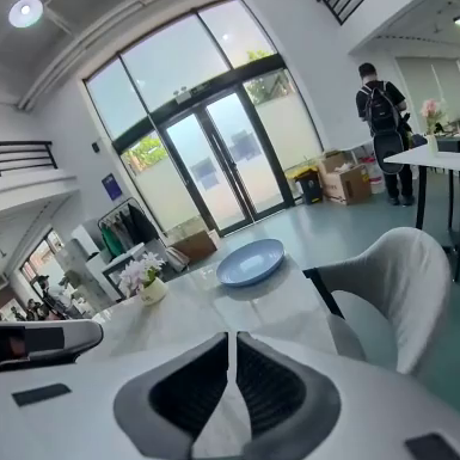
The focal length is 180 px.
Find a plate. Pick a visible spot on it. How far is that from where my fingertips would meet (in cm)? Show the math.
Where the fingertips would meet: pixel (223, 330), depth: about 10.7 cm
Plate: pixel (252, 261), depth: about 62.4 cm
Ahead = object depth - fingertip depth = 62.4 - 10.7 = 51.7 cm
Right of the fingertips: about 6.9 cm
Down from the fingertips: about 0.0 cm
Straight-line distance = sqrt(ahead^2 + right^2 + down^2) = sqrt(51.7^2 + 6.9^2 + 0.0^2) = 52.2 cm
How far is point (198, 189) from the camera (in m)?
3.13
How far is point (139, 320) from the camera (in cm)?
61.2
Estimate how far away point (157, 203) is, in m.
3.20
